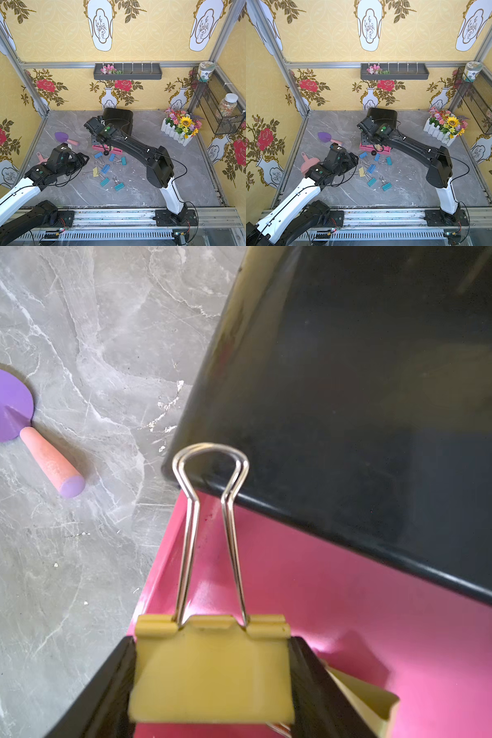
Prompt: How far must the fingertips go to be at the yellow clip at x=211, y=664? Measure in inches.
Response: 0.4 in

